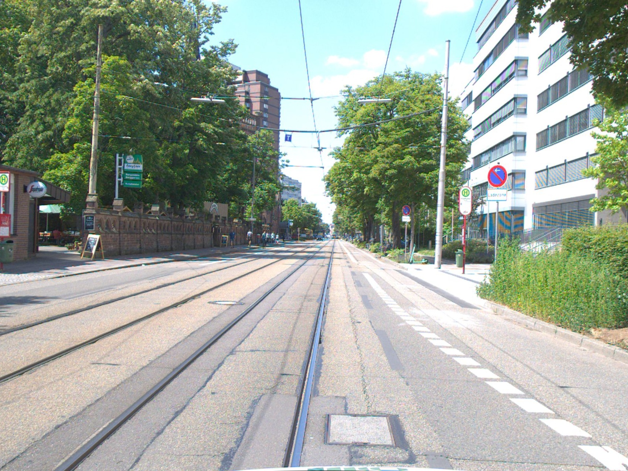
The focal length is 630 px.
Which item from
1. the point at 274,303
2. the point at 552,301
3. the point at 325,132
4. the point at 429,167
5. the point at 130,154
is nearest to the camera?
the point at 552,301

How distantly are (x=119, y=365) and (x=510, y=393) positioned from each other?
4337 millimetres

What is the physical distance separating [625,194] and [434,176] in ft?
53.8

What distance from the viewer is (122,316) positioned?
11.4 metres

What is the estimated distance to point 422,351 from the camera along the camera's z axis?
8.72 metres

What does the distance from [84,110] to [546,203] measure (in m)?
34.3

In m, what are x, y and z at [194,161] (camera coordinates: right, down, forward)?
(-11.07, -6.49, 58.94)

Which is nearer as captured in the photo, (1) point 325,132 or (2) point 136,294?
(2) point 136,294

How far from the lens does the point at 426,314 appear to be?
1311cm

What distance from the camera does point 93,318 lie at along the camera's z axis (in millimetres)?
11142

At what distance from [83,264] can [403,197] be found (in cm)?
2195

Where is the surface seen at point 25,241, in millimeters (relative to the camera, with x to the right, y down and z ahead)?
(-11551, 212, 25540)

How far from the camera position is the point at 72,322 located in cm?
1068

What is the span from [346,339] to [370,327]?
1299mm

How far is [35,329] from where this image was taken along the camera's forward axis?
9833 millimetres

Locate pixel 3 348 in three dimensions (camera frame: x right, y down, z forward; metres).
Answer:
(-4.02, 1.39, 8.27)

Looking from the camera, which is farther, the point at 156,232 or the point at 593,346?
the point at 156,232

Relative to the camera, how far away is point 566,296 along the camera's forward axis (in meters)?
12.3

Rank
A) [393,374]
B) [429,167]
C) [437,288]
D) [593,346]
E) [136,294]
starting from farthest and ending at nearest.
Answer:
[429,167] > [437,288] > [136,294] > [593,346] > [393,374]

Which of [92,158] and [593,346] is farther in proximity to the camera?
[92,158]

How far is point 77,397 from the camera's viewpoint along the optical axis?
19.2ft

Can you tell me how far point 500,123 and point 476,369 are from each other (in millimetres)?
53818

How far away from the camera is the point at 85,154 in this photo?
35.4m
